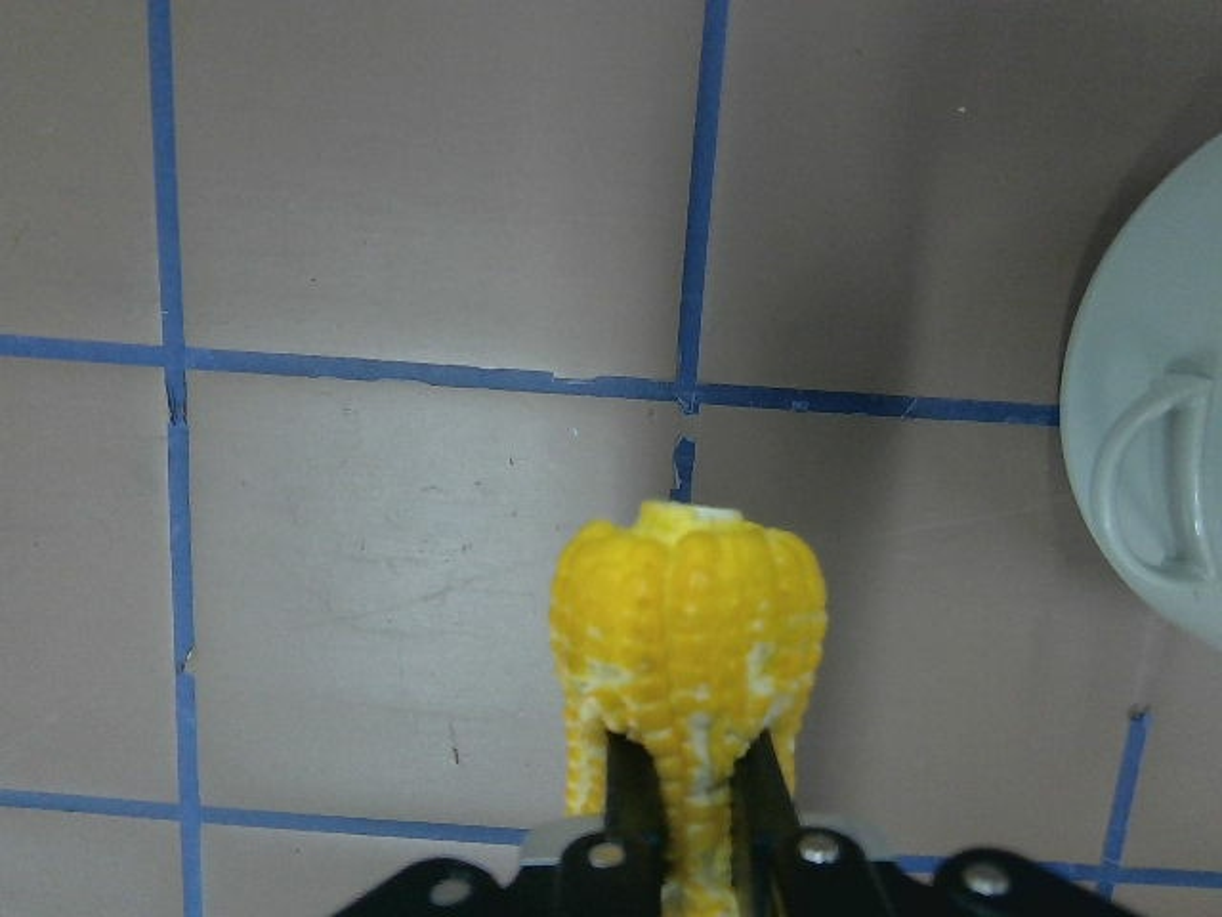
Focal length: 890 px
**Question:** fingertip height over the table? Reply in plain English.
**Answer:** I'd estimate 26.4 centimetres.

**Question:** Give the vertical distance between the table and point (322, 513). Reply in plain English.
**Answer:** Its height is 0.0 centimetres.

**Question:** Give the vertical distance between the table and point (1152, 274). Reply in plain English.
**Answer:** Its height is 6.8 centimetres.

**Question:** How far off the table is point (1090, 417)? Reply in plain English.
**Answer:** It's 5.3 centimetres up.

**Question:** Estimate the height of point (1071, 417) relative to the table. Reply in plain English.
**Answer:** It's 3.6 centimetres up.

